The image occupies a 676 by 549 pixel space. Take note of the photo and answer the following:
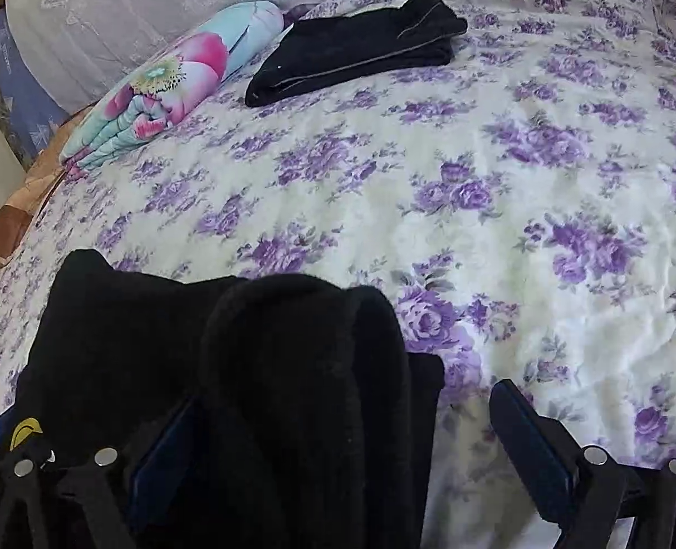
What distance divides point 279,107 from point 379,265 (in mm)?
288

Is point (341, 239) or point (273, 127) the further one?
point (273, 127)

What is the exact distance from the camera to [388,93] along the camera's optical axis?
0.286 meters

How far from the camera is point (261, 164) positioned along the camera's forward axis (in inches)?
10.71

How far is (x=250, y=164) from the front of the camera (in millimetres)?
280

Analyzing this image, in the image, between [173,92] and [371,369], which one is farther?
[173,92]

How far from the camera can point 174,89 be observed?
0.411m

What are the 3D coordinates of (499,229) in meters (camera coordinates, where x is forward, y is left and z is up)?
(0.149, -0.076, 0.022)

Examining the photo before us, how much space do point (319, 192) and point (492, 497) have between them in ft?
0.618

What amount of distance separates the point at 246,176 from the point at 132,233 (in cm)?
12.7

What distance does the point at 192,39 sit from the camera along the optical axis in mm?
463

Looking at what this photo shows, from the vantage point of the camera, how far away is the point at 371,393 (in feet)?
0.323

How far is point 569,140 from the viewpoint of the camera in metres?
0.179

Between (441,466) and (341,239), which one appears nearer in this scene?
(441,466)

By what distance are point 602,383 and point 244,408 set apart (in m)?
0.127

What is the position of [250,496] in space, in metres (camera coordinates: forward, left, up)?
(0.087, 0.028, -0.068)

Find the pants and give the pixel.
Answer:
[269,409]

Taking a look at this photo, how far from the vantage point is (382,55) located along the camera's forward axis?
0.332m
